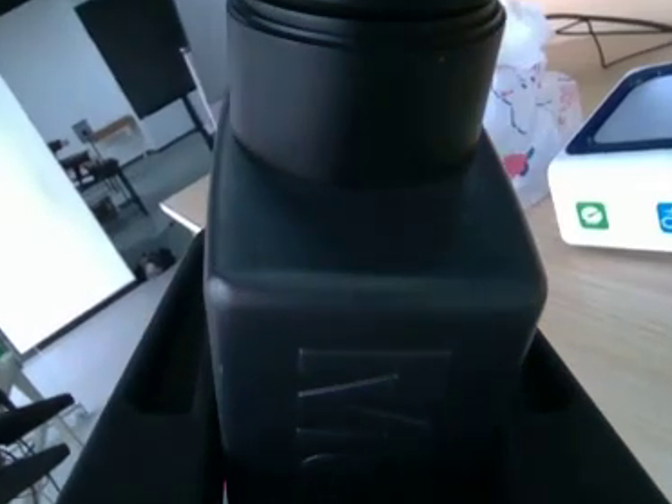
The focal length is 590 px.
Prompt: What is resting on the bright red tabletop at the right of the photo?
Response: The tabletop is not red but a light wood colour, and a white object with a dark-edged top and small coloured icons rests on it.

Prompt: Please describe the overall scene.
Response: A large black device with a cylindrical upper part fills the centre of the view, above a light wooden tabletop. A plastic bag and a white object with coloured icons rest on the table to the right. To the left, a room with a grey floor, a bright white panel, a dark board on a stand and some dark furniture can be seen.

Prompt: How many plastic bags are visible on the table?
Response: There is one plastic bag visible on the table.

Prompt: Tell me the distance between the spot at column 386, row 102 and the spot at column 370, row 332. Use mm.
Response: The distance is about 25 mm.

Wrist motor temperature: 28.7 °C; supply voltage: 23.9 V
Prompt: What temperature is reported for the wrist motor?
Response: The reported wrist motor temperature is 28.7 °C.

